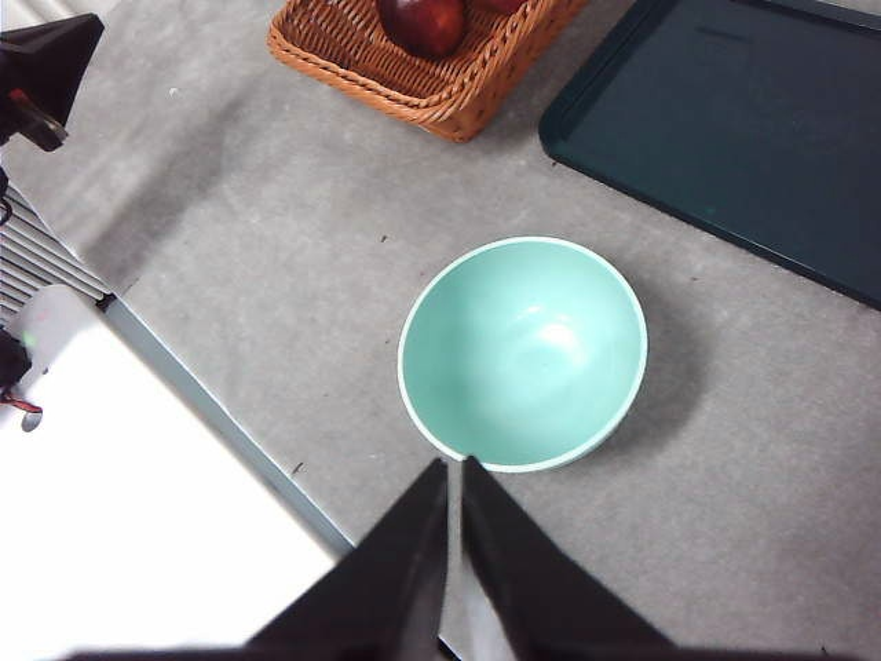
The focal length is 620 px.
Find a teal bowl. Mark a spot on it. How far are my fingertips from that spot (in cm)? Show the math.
Where the fingertips would meet: at (456, 477), depth ≈ 12.3 cm
Teal bowl: at (522, 353), depth ≈ 34.7 cm
Forward = object depth − fingertip depth = 34.7 − 12.3 = 22.4 cm
Right of the fingertips ≈ 3.9 cm
Down from the fingertips ≈ -1.6 cm
Straight-line distance = √(forward² + right² + down²) = √(22.4² + 3.9² + (-1.6)²) = 22.8 cm
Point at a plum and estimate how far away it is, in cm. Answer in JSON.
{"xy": [423, 21], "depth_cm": 42.1}
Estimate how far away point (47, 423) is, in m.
0.452
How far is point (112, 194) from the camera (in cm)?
53.7
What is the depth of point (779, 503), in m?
0.281
